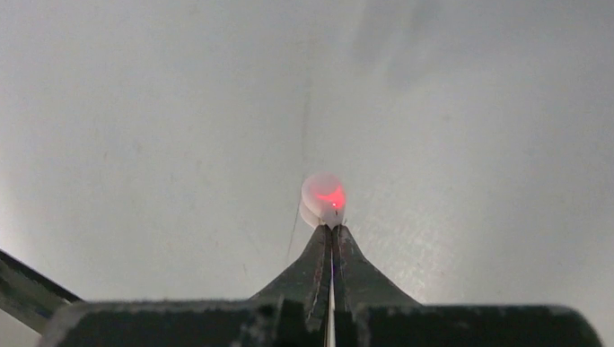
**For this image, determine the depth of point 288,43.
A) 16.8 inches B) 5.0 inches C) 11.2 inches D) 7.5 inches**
D

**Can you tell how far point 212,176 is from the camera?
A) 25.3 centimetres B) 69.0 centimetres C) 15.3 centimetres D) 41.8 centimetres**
A

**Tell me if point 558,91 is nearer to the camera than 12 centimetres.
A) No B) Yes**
A

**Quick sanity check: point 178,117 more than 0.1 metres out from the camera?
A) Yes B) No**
A

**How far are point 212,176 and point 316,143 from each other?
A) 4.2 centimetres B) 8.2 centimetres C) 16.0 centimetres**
B

